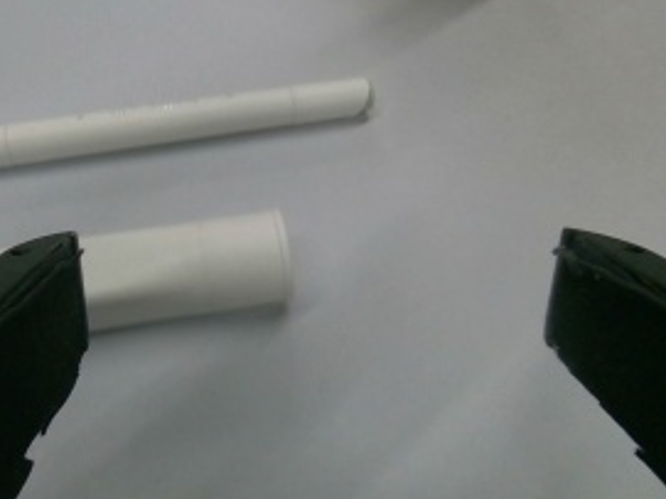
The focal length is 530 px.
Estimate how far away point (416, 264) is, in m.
0.153
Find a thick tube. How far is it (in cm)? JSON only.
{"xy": [170, 269], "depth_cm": 12.6}
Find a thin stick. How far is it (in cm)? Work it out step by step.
Pixel: (146, 124)
Edge pixels: (139, 110), (144, 149)
Size in pixels = sqrt((144 - 139)**2 + (149 - 110)**2) = 39 px
Physical size ~ 1.2 cm
Distance from the camera = focal length * physical size / size in pixels = 530 * 1.2 / 39 = 16.3 cm
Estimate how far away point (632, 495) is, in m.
0.122
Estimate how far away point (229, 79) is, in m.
0.191
